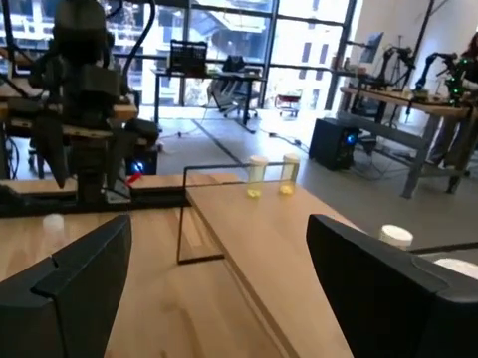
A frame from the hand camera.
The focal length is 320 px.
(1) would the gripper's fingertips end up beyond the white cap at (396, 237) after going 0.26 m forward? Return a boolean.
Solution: True
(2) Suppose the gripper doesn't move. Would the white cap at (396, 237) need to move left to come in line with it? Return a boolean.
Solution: True
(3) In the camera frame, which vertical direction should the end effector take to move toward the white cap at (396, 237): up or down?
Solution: Down
